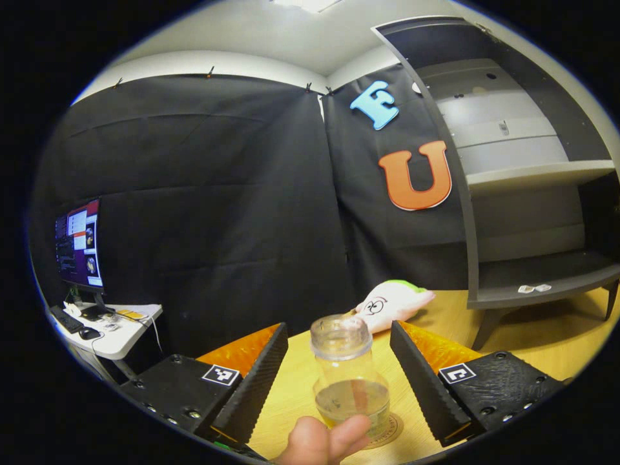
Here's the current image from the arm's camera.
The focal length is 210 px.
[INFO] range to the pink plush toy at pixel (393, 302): 0.396 metres
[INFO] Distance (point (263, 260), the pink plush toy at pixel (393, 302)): 0.554 metres
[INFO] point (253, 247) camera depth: 0.801 metres
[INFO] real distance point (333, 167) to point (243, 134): 0.485 metres
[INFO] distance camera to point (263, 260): 0.810 metres
